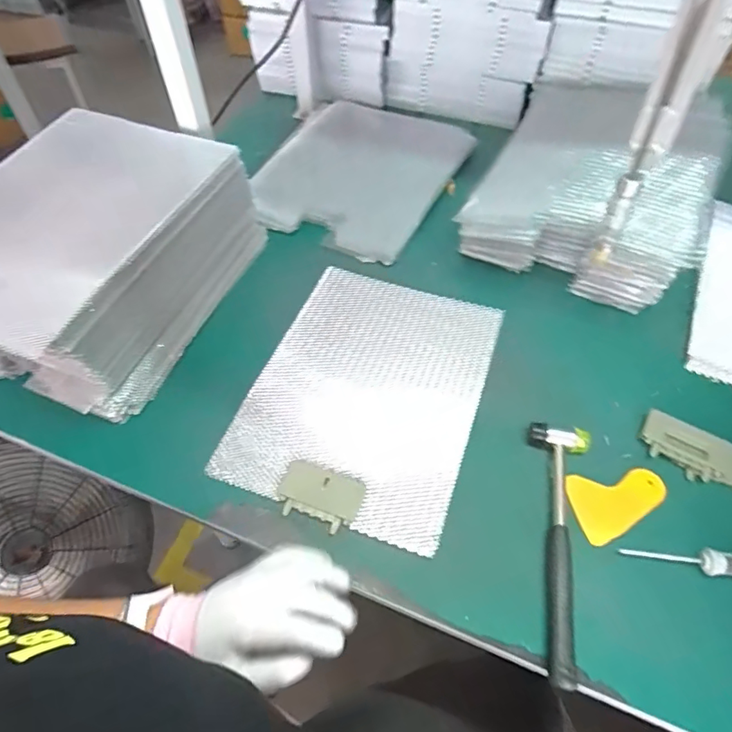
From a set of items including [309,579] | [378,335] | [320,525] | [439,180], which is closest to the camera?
[309,579]

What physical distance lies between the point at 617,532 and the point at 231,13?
2.678 meters

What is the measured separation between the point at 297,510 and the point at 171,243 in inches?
12.85

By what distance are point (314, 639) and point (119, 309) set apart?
0.369 metres

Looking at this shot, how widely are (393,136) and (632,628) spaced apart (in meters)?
0.740

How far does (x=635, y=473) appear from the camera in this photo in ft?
1.713

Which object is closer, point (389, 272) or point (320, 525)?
point (320, 525)

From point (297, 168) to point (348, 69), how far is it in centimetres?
25.0

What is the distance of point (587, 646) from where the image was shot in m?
0.478

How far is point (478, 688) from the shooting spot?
2.004 ft

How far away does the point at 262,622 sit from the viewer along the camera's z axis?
37.6 cm

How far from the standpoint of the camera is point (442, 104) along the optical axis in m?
0.917

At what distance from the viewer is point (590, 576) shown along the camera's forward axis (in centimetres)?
49.5

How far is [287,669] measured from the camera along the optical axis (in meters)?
0.384

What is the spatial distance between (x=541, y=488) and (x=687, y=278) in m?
0.379

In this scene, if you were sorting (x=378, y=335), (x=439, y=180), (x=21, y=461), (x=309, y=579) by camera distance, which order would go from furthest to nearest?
1. (x=21, y=461)
2. (x=439, y=180)
3. (x=378, y=335)
4. (x=309, y=579)

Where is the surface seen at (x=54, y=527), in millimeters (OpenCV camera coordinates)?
(-589, 305, 945)

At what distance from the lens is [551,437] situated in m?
0.529

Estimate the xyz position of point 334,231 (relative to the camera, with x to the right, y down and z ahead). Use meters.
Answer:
(-0.046, -0.197, 0.734)

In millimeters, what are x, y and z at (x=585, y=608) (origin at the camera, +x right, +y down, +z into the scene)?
(215, 238, 489)

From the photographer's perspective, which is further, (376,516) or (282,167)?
(282,167)

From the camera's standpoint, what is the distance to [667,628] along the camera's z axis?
1.532 feet
